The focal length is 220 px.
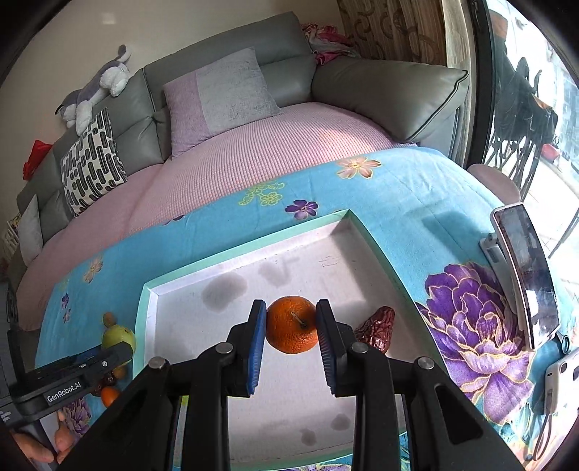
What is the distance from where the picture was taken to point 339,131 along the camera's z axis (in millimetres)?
463

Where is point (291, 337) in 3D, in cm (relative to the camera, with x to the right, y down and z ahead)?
(0.2, 4.7, 11.2)

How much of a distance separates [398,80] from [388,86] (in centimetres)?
3.2

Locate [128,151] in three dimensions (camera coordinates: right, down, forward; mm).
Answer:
(-728, -446, 745)

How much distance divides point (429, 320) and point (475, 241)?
13.3 cm

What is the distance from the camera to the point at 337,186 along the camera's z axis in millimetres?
337

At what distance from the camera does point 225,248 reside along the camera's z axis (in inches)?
12.06

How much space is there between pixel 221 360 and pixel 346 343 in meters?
0.048

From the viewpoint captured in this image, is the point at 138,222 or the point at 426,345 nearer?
the point at 426,345

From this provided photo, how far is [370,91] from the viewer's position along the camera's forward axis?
0.468 meters

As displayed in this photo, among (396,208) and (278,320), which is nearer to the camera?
(278,320)

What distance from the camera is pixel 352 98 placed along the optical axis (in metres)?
0.541

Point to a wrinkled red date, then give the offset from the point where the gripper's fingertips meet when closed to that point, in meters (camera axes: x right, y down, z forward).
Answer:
[376,328], offset (0.070, 0.028, 0.032)

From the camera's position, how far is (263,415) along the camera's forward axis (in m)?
0.160

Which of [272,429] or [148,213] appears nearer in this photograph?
[272,429]

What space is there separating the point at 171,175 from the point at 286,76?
62.2cm

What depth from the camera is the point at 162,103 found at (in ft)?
2.450

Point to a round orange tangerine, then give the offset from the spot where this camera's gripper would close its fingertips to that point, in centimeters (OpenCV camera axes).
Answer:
(291, 329), offset (0.1, 0.6, -1.7)

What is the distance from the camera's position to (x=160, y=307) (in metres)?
0.265
